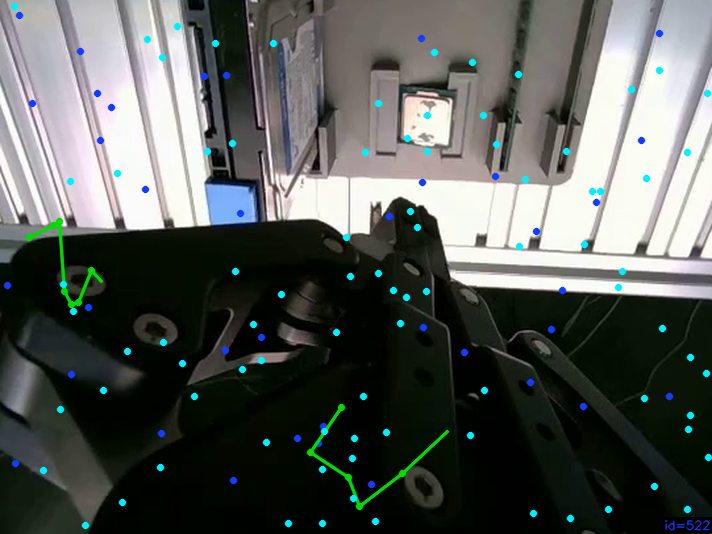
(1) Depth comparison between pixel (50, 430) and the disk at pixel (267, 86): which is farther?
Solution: disk at pixel (267, 86)
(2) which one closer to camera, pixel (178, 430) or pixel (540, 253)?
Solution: pixel (178, 430)
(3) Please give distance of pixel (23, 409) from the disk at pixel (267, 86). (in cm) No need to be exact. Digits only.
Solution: 15
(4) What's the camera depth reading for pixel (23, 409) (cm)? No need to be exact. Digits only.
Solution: 8
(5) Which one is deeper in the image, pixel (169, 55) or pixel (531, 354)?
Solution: pixel (169, 55)
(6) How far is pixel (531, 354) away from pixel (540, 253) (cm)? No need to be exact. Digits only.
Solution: 29
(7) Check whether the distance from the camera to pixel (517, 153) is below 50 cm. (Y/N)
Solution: Y
